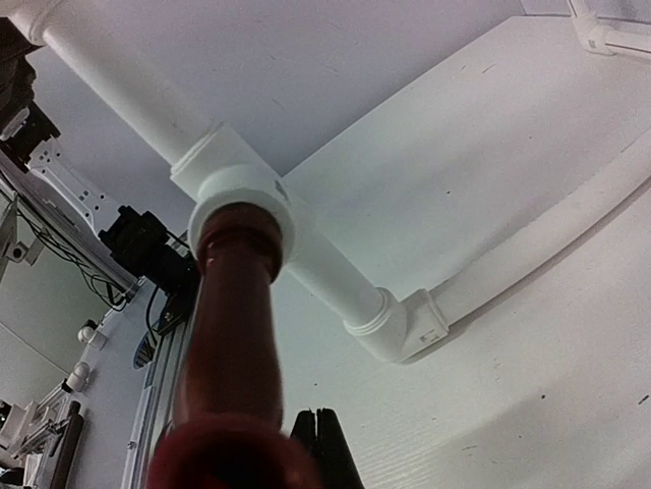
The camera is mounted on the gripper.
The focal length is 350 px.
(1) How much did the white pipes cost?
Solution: I can't tell the price of the pipes from the photo.
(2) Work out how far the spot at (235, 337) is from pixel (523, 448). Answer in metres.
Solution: 0.152 m
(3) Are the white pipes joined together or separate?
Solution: Joined together
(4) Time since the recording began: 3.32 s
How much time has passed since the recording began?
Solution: 3.32 s
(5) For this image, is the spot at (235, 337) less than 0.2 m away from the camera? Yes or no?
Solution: yes
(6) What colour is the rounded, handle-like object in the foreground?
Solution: It is a dark reddish brown.
